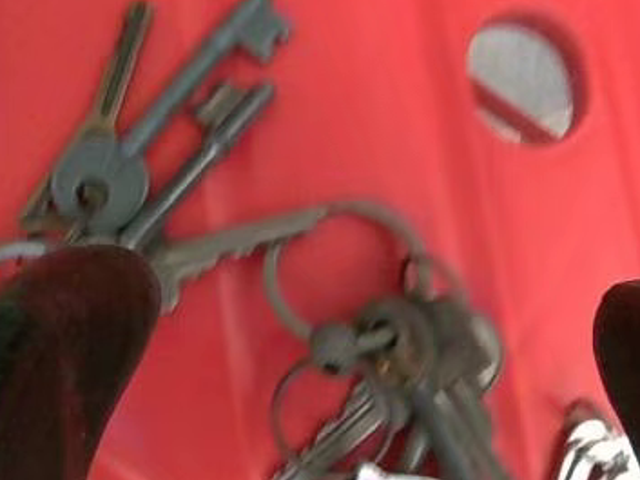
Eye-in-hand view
point (465, 105) camera range: 15.9 cm
point (543, 185) camera range: 16.0 cm
point (115, 395) camera range: 8.9 cm
point (289, 218) camera range: 14.1 cm
point (543, 464) camera range: 14.7 cm
point (439, 294) camera range: 14.7 cm
